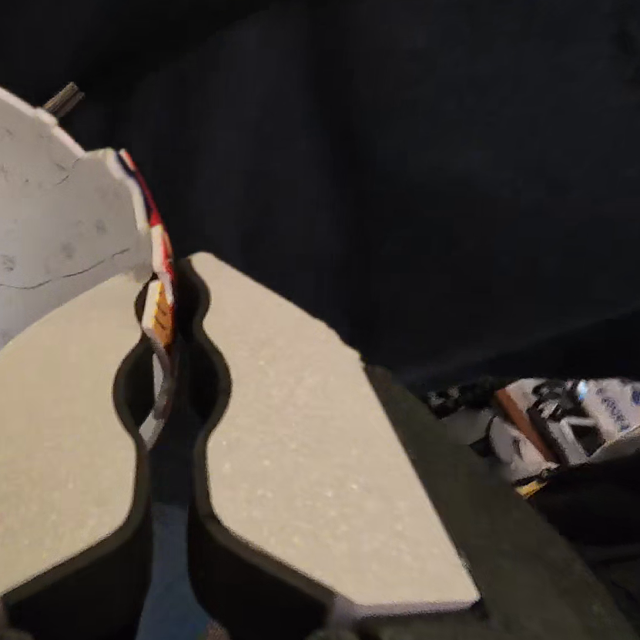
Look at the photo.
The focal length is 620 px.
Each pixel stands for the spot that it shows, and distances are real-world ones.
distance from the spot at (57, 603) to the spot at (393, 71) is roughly 16.9 centimetres
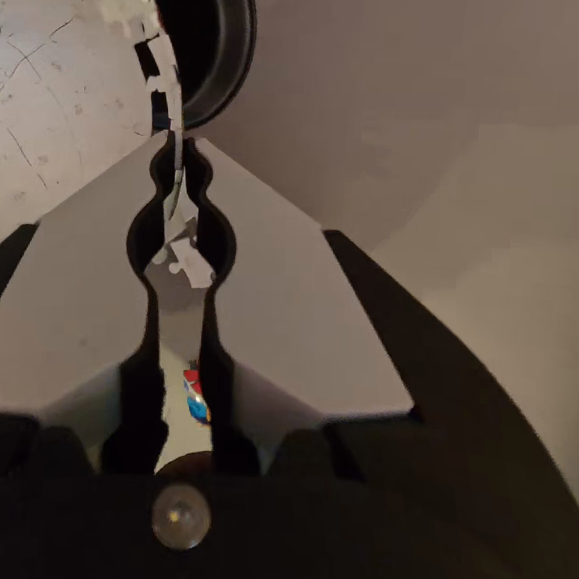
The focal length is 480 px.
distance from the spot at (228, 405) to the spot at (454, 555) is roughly 3.3 centimetres
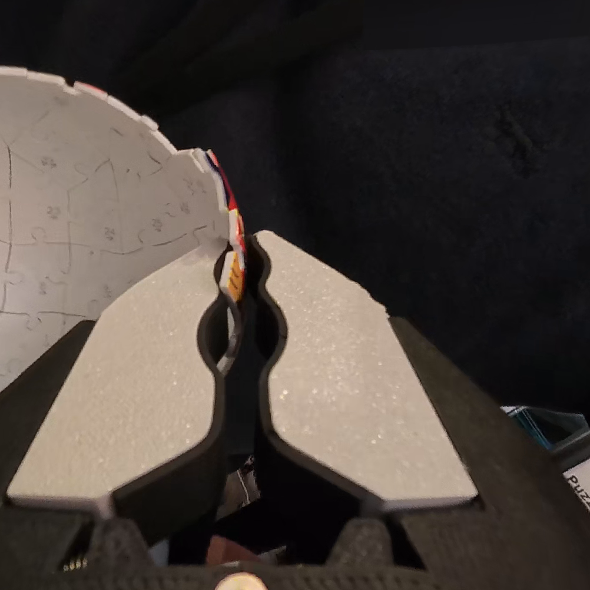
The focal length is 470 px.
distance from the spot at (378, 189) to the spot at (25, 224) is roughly 14.3 centimetres
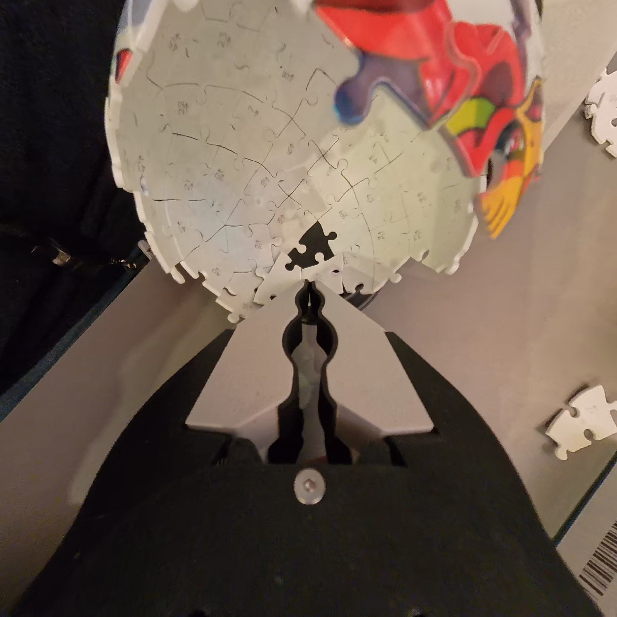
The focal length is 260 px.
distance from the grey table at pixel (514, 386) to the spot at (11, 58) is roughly 28.6 centimetres
